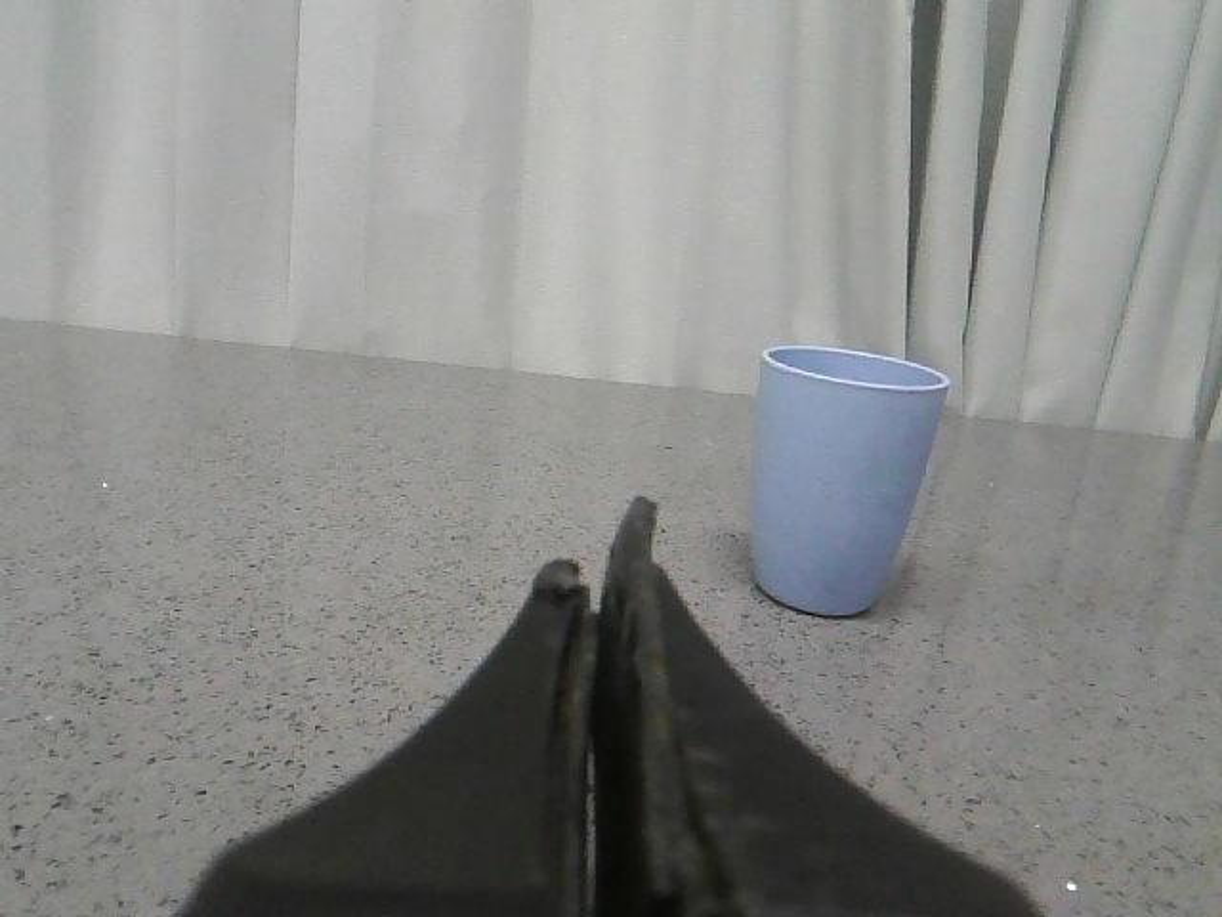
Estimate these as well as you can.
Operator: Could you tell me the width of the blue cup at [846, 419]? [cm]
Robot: 6.6 cm
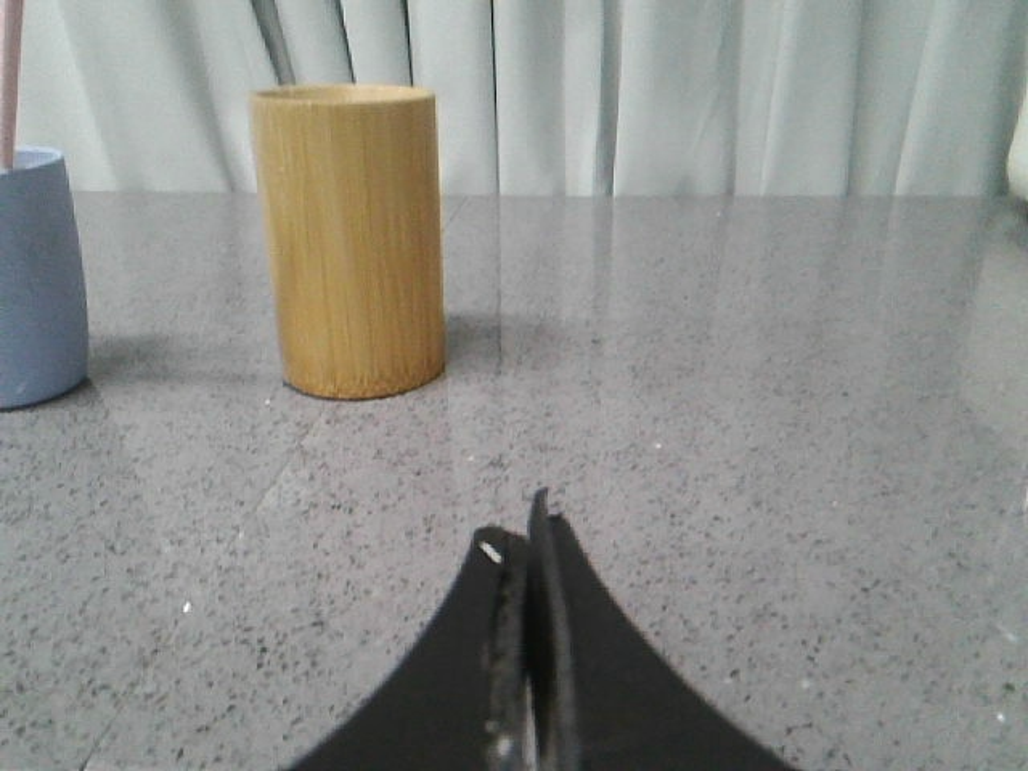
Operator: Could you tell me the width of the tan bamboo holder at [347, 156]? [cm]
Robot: 7.7 cm
